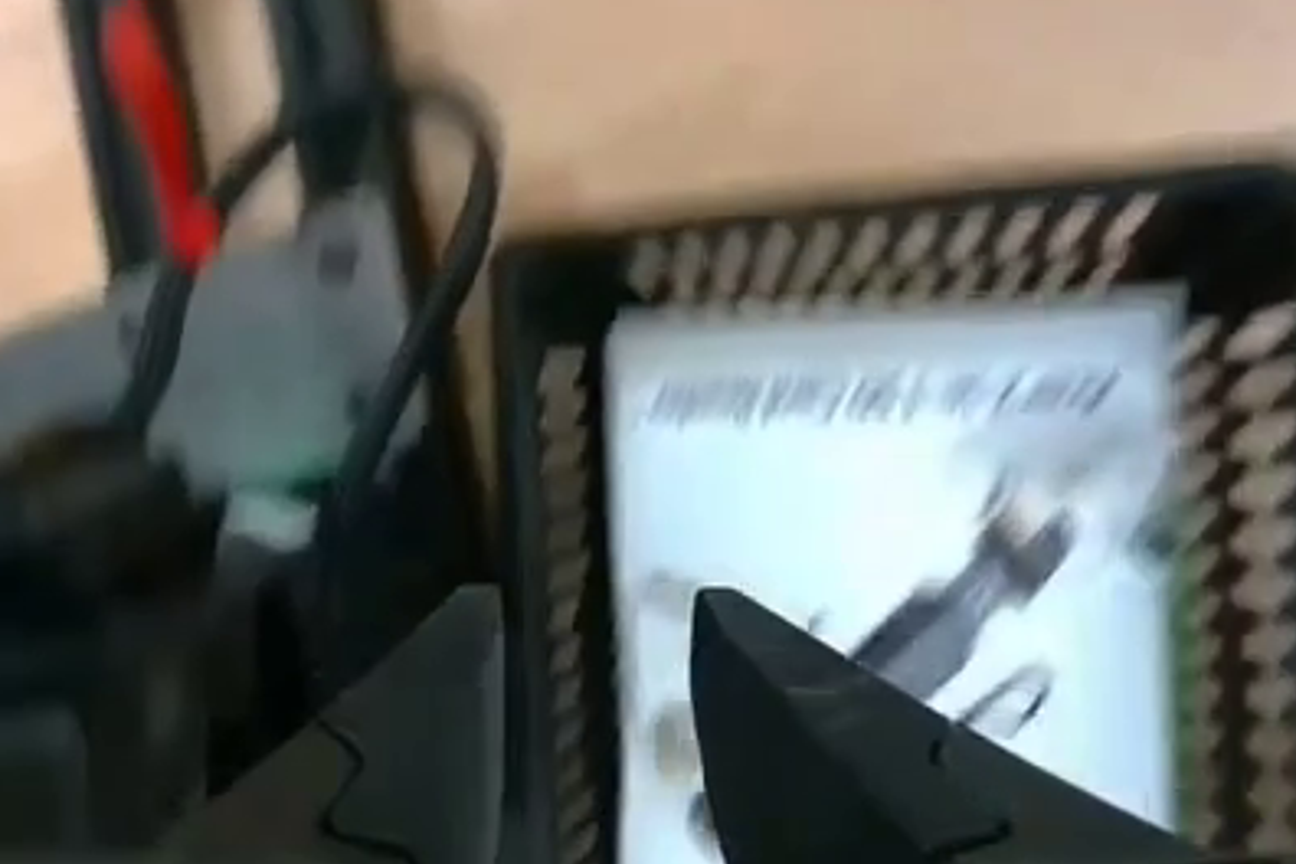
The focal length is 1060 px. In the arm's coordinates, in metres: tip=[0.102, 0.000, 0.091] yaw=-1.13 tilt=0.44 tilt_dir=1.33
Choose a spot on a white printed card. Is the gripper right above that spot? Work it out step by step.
White printed card: at (855, 505)
Spot straight below the gripper: (742, 506)
Gap right in the picture ≈ 0.021 m
Gap up in the picture ≈ 0.001 m
Picture right, in the arm's axes = (cos(yaw), sin(yaw)) = (cos(-1.13), sin(-1.13)) = (0.427, -0.904)
Picture up, in the arm's axes = (-sin(yaw), cos(yaw)) = (0.904, 0.427)
Move = gap right × picture right + gap up × picture up = 0.021 × (0.427, -0.904) + 0.001 × (0.904, 0.427) = (0.010, -0.019) m
New position = tip + move = (0.102, 0.000) + (0.010, -0.019) = (0.112, -0.019) m
Length of the move = √(0.010² + (-0.019)²) = 0.021 m
Lined up (within 0.02 m)? 0.021 ≥ 0.02, so no
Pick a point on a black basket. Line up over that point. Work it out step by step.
Black basket: at (1235, 505)
Spot straight below the gripper: (742, 506)
Gap right in the picture ≈ 0.086 m
Gap up in the picture ≈ 0.002 m
Picture right, in the arm's axes = (cos(yaw), sin(yaw)) = (cos(-1.13), sin(-1.13)) = (0.427, -0.904)
Picture up, in the arm's axes = (-sin(yaw), cos(yaw)) = (0.904, 0.427)
Move = gap right × picture right + gap up × picture up = 0.086 × (0.427, -0.904) + 0.002 × (0.904, 0.427) = (0.039, -0.077) m
New position = tip + move = (0.102, 0.000) + (0.039, -0.077) = (0.141, -0.077) m
Length of the move = √(0.039² + (-0.077)²) = 0.086 m
Lined up before the move (within 0.02 m)? 0.086 ≥ 0.02, so no
